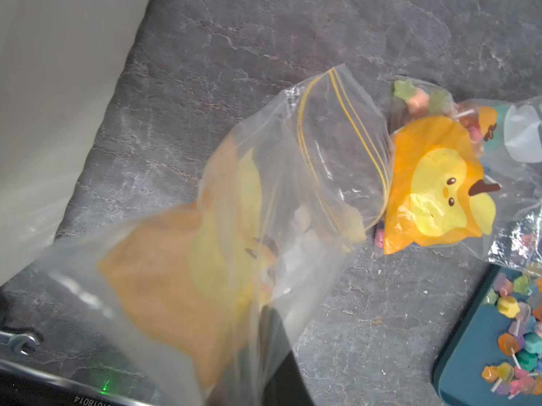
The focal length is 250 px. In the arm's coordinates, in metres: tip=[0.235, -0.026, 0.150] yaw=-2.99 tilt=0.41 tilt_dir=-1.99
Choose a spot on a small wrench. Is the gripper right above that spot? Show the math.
Small wrench: pixel (20, 343)
Spot straight below the gripper: (224, 221)
Offset right in the picture ≈ -0.176 m
Offset up in the picture ≈ -0.090 m
Picture right, in the arm's axes = (cos(yaw), sin(yaw)) = (cos(-2.99), sin(-2.99)) = (-0.989, -0.151)
Picture up, in the arm's axes = (-sin(yaw), cos(yaw)) = (0.151, -0.989)
Move = offset right * picture right + offset up * picture up = -0.176 * (-0.989, -0.151) + (-0.090) * (0.151, -0.989) = (0.160, 0.116) m
Goal = tip + move = (0.235, -0.026) + (0.160, 0.116) = (0.395, 0.090) m
Distance to move = sqrt(0.160^2 + 0.116^2) = 0.198 m
Lined up (within 0.02 m)? 0.198 >= 0.02, so no
